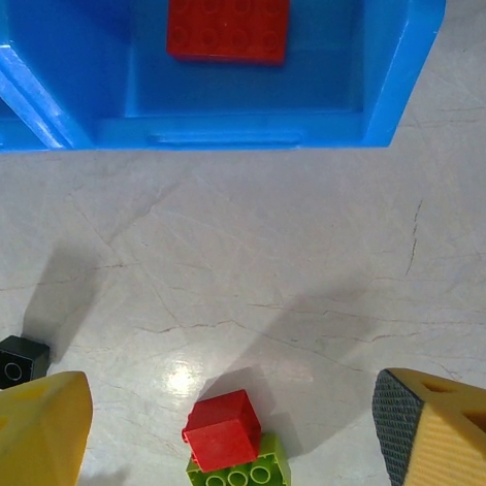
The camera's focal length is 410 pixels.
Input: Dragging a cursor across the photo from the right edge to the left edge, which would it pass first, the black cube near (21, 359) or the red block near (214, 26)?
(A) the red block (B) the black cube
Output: A
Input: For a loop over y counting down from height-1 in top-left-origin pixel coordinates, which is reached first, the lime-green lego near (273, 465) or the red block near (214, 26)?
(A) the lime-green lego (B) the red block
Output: A
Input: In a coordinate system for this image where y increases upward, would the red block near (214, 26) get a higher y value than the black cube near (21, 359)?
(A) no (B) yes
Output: B
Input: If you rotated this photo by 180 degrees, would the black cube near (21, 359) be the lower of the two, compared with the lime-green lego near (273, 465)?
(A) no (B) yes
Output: B
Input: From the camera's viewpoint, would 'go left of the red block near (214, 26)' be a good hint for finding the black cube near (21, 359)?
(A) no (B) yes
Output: B
